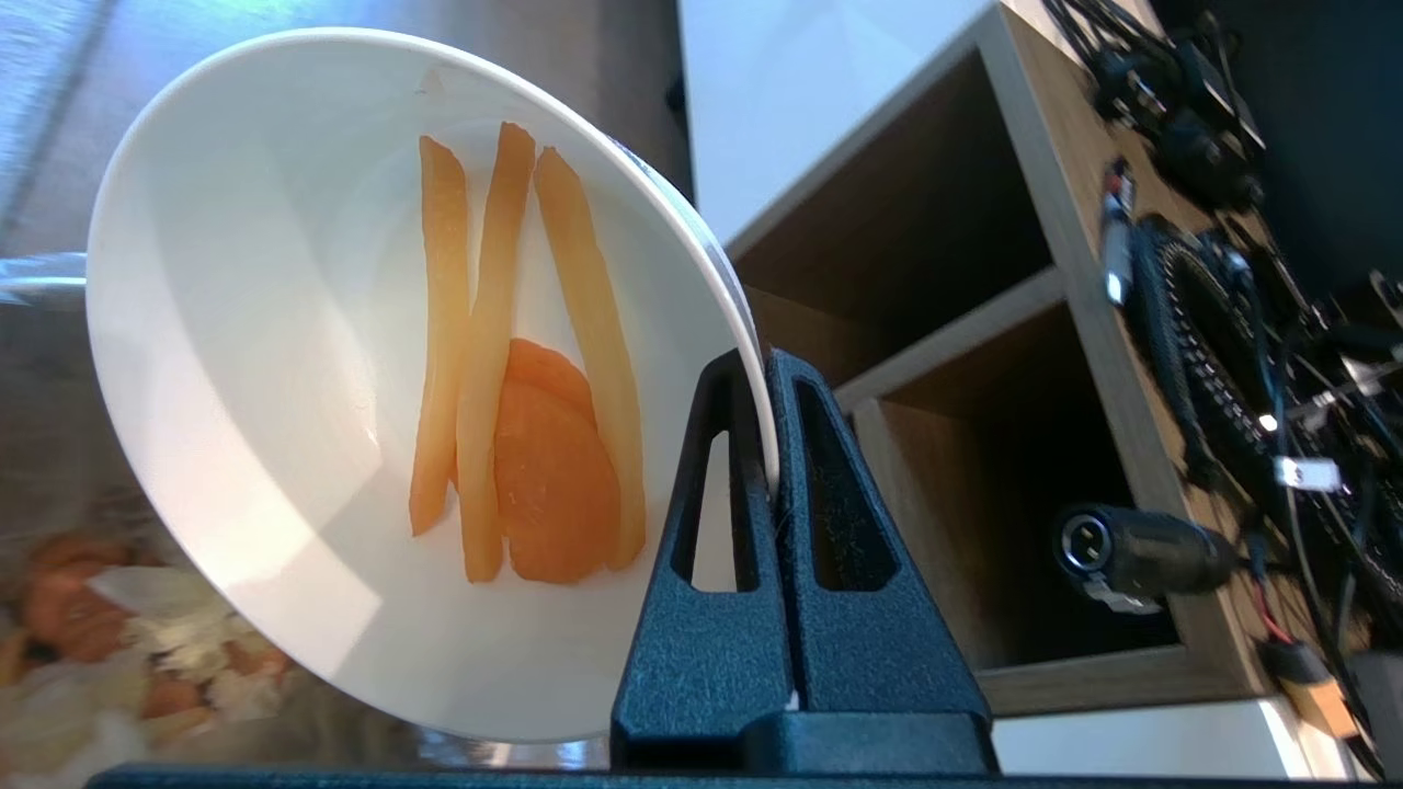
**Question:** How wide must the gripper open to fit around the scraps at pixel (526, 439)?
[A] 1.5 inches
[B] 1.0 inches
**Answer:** B

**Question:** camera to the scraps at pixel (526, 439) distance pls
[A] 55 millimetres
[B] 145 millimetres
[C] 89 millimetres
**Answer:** B

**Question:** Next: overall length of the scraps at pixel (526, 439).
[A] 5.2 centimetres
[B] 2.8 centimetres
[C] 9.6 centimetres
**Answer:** A

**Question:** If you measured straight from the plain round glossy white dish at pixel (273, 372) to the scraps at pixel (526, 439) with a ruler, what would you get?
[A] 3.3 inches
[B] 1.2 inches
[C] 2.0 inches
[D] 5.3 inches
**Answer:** C

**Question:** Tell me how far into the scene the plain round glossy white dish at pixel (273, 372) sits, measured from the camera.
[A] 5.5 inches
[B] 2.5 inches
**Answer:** A

